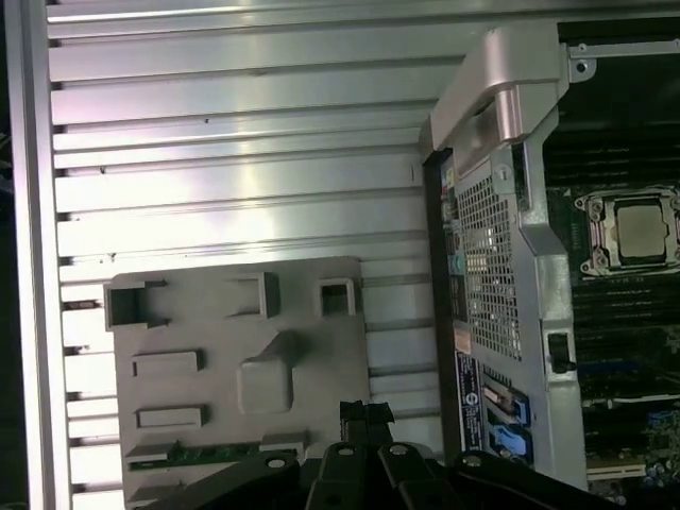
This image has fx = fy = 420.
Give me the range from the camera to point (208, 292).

14.3 in

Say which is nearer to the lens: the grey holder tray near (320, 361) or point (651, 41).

point (651, 41)

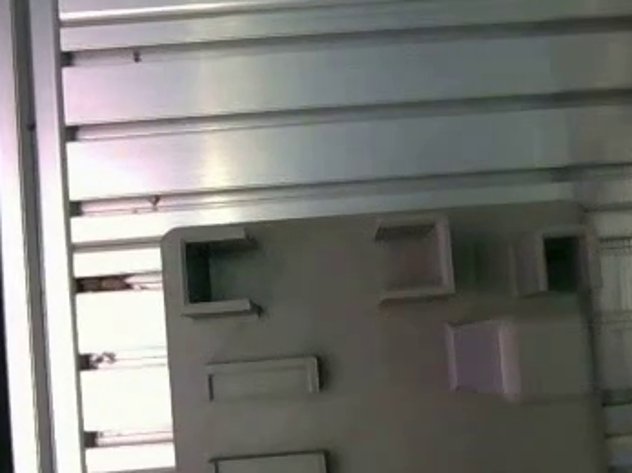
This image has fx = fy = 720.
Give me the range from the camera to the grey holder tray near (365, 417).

13.9 in

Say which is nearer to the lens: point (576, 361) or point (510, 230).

point (576, 361)

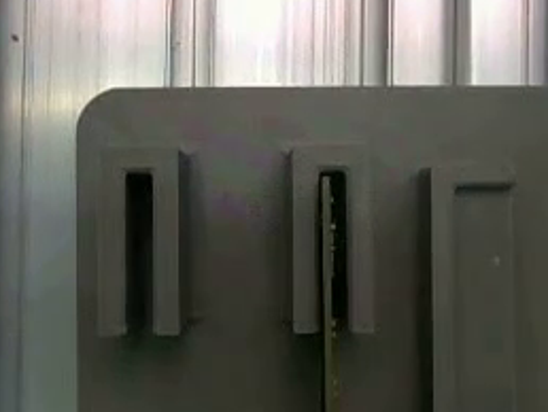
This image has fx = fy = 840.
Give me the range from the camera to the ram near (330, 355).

6.3 in

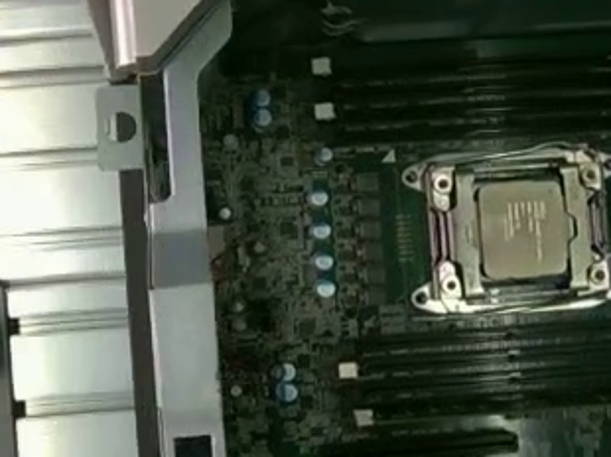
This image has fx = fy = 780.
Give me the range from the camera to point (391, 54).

14.8 in

